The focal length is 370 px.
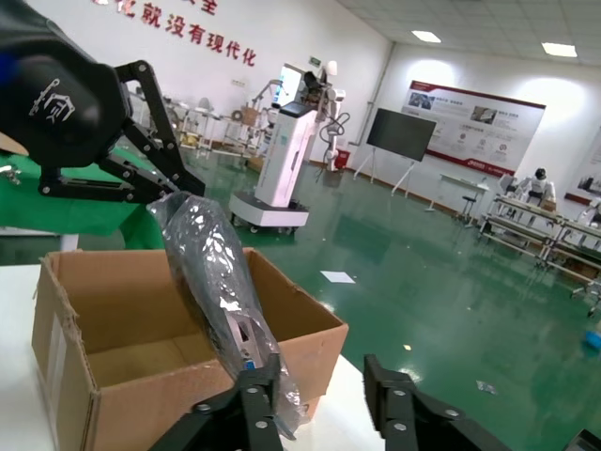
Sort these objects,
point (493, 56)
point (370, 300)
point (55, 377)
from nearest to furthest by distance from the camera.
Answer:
1. point (55, 377)
2. point (370, 300)
3. point (493, 56)

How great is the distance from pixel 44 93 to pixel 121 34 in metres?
5.681

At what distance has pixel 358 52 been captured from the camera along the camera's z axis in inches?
273.12

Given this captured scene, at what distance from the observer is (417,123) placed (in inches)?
258.72

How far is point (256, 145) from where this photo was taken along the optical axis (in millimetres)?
6044

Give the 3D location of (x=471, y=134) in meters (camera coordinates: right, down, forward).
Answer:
(3.007, -1.654, 6.498)

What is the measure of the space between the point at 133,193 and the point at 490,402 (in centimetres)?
224.5

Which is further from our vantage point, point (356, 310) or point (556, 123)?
point (556, 123)

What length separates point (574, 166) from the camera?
5603 mm

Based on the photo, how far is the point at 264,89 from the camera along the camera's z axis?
6.044m

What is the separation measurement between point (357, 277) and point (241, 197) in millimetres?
1222

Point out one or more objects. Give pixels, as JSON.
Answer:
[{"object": "graphics card", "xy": [246, 347]}]

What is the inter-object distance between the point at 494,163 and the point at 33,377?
7022mm

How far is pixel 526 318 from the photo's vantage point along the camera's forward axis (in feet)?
10.740

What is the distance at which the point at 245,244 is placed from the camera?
117.97 inches

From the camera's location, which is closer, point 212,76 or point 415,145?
point 212,76

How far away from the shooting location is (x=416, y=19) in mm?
5971

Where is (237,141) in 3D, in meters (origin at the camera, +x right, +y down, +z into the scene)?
(-1.064, -1.408, 5.991)
